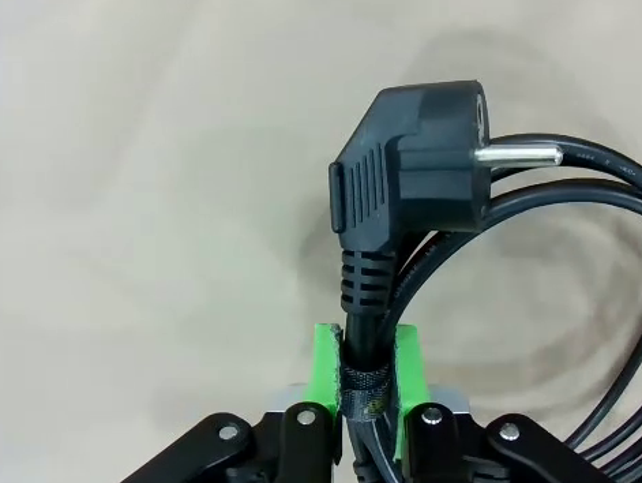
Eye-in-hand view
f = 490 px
Tell me the distance from the viewpoint to point (432, 396).

113 millimetres

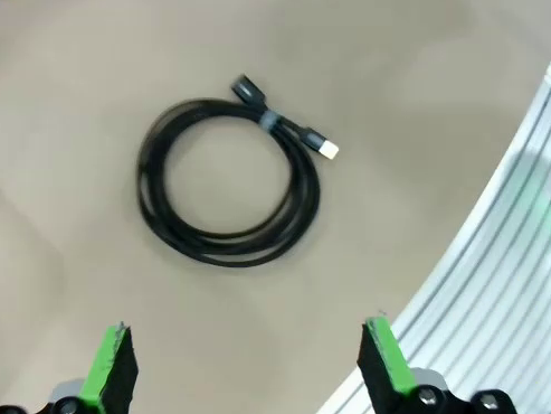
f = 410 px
Tell me the distance from the viewpoint to point (459, 131).

382 millimetres

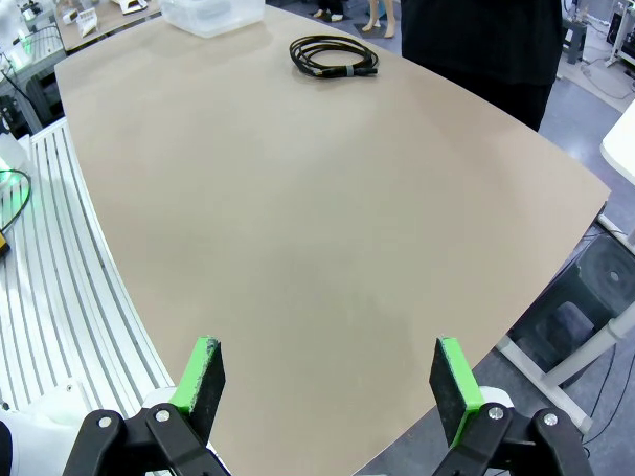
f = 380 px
Tell me the distance from the viewpoint to point (230, 301).

347 millimetres

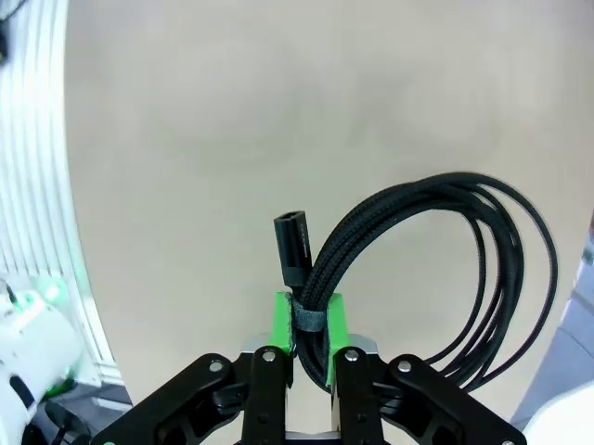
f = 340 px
Tell me the distance from the viewpoint to the coil at (437, 269).

316 millimetres

